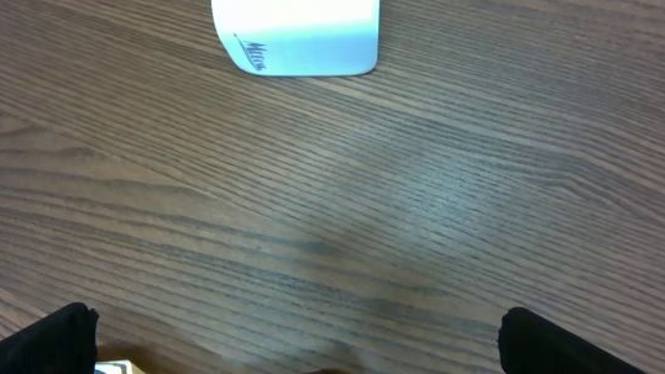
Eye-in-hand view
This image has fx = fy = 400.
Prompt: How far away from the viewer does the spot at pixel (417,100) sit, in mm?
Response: Around 253 mm.

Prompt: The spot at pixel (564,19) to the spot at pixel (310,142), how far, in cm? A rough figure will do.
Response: approx 17 cm

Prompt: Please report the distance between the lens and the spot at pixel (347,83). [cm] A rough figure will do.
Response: Depth: 26 cm.

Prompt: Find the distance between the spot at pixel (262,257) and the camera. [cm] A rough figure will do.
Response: About 26 cm.

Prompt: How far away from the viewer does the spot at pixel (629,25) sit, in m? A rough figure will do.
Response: 0.24 m.

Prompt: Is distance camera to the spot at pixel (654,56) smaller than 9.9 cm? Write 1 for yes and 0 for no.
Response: 0

